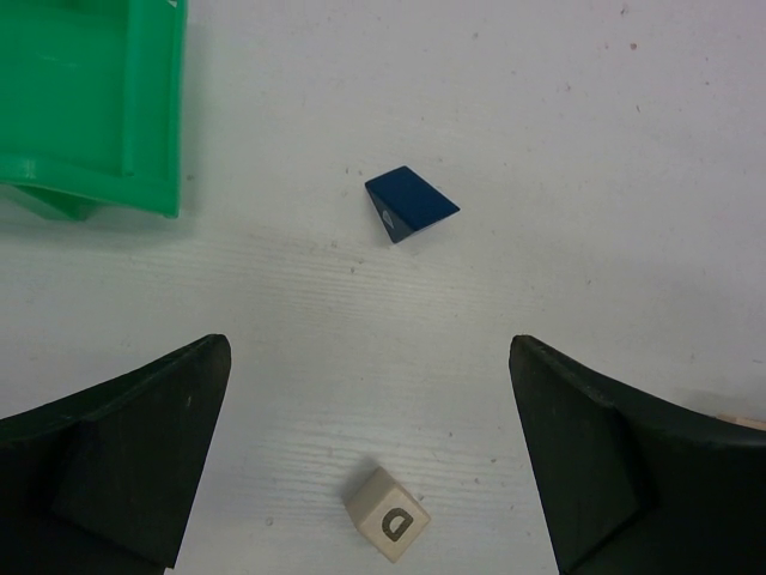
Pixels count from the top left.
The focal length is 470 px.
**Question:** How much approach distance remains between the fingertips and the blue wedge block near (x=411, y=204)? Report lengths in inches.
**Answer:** That'd be 5.0 in.

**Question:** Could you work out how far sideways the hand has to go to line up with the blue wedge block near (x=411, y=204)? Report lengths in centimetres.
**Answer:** About 2.0 cm right.

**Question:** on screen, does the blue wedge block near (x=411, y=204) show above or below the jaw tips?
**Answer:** In the image, the blue wedge block near (x=411, y=204) is above the jaw tips.

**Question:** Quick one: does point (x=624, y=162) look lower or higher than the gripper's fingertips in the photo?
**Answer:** Point (x=624, y=162) is higher in the photo.

